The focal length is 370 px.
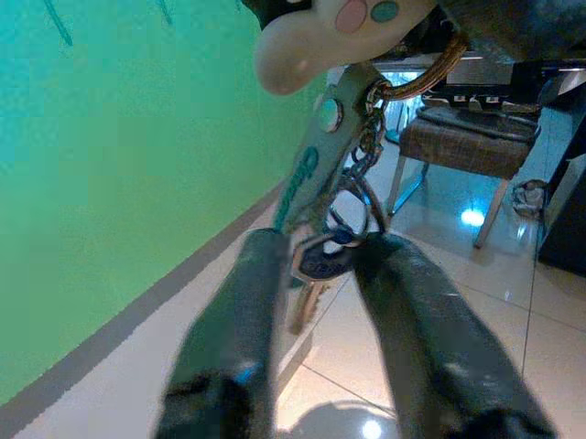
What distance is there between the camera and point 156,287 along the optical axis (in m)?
0.414

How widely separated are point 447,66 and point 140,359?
46.4 cm

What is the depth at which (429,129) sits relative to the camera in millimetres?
1179

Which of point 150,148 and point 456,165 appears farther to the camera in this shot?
point 456,165

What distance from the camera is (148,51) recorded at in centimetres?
30.6

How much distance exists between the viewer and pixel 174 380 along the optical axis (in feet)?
0.213

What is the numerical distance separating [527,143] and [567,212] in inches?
9.92

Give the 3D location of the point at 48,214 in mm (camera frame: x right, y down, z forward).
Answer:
(-186, -4, 279)

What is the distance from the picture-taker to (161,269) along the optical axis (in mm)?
409

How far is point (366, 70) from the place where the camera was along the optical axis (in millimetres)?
95

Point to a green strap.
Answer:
(307, 175)

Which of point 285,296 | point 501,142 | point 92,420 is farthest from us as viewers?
point 501,142

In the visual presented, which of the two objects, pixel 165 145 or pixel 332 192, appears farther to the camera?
pixel 165 145

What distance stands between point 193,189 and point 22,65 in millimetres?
195

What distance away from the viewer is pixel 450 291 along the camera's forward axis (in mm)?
74

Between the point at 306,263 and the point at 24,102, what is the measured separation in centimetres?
24.5

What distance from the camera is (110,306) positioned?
361 mm

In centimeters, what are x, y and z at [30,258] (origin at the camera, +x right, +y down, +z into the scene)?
(-19.9, 2.9, 27.8)
